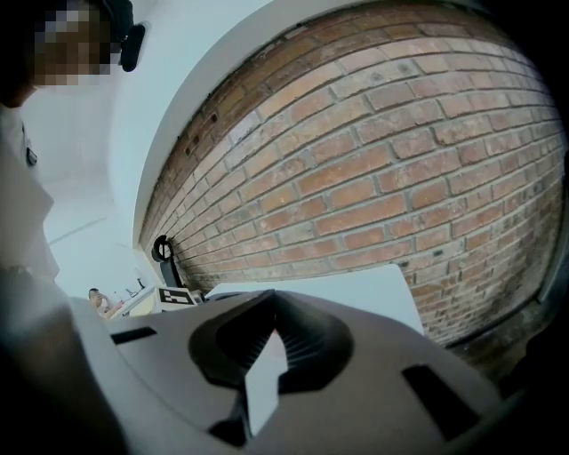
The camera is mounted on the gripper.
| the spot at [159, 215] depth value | 73.0 centimeters. |
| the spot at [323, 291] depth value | 34.4 centimeters. |
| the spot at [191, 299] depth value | 18.1 centimeters. |
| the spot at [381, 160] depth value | 23.5 centimeters. |
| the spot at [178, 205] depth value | 58.3 centimeters. |
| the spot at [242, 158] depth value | 36.3 centimeters. |
